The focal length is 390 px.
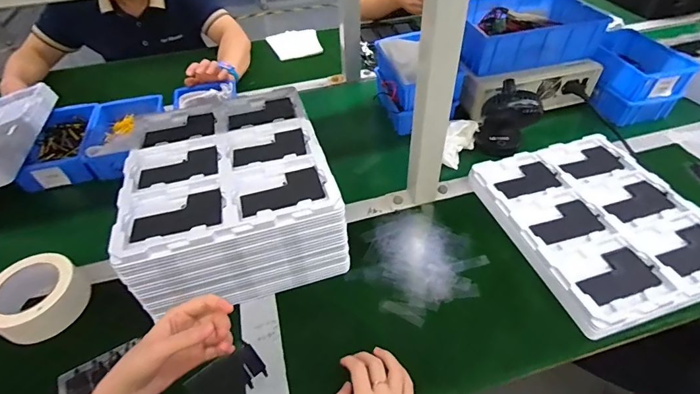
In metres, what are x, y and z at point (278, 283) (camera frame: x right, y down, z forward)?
(-0.102, 0.122, 0.551)

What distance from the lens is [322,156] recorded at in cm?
55.6

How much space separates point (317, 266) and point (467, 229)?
24.8 cm

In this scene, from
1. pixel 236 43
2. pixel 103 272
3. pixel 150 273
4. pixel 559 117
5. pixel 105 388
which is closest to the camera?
pixel 105 388

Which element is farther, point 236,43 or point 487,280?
point 236,43

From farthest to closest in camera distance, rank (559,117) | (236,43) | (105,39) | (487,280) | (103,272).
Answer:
1. (105,39)
2. (236,43)
3. (559,117)
4. (103,272)
5. (487,280)

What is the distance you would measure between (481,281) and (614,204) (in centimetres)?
25.7

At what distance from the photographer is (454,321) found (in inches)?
20.61

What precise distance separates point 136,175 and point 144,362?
0.28m

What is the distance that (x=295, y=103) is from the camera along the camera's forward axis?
66.6 centimetres

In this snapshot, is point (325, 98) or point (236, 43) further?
point (236, 43)

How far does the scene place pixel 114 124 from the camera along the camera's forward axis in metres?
0.84

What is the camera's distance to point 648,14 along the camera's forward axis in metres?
1.11

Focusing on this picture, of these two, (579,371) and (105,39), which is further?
(105,39)

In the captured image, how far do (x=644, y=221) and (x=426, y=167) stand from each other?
0.34m

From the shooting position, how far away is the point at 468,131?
30.22 inches

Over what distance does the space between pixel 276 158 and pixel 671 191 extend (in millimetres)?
627

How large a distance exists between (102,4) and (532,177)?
45.14 inches

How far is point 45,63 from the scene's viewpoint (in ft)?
3.70

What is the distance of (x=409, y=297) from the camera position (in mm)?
547

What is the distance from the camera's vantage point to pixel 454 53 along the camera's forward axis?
479 mm

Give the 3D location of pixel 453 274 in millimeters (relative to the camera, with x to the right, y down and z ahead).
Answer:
(152, 113, 569)

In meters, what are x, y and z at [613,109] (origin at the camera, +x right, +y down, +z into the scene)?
(0.538, -0.178, 0.782)
